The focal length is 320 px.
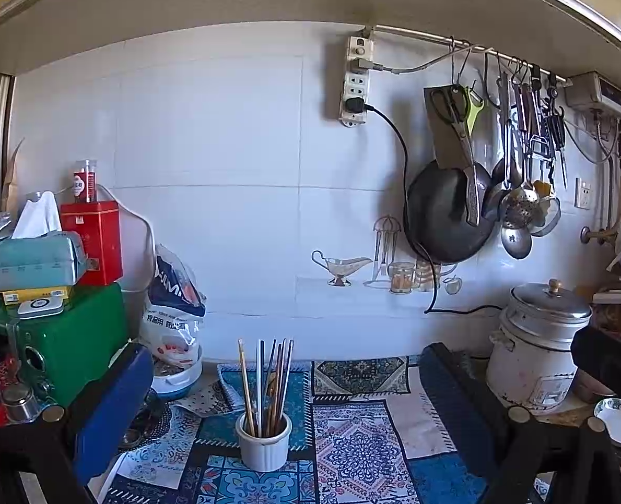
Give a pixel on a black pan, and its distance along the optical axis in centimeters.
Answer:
(448, 216), 61.7 centimeters

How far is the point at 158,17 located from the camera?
0.497 meters

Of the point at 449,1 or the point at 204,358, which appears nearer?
the point at 449,1

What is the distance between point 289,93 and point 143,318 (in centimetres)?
58.3

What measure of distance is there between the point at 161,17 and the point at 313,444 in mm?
944

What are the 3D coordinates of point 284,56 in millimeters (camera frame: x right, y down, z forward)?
(-50, -429, 608)

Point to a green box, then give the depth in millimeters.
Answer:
(72, 336), 463 millimeters

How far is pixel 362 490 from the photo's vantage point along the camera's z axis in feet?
1.415

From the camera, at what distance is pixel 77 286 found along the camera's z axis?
588 millimetres

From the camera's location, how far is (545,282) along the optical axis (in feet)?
2.450

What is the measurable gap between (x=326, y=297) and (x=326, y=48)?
0.567 metres

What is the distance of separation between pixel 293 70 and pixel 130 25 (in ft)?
1.302

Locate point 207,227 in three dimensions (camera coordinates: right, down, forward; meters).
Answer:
(-0.227, -0.056, 0.686)

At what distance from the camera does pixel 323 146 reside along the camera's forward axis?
65.6cm

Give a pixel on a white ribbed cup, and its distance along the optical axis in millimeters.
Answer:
(262, 444), 438 millimeters

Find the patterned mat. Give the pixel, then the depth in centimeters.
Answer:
(338, 502), 40.6 centimeters

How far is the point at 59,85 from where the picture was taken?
0.580 m

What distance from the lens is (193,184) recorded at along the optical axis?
66.3cm

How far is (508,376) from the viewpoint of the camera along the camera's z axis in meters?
0.601

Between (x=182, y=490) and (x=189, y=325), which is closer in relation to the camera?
(x=182, y=490)

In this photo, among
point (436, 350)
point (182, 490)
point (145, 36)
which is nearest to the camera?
point (436, 350)
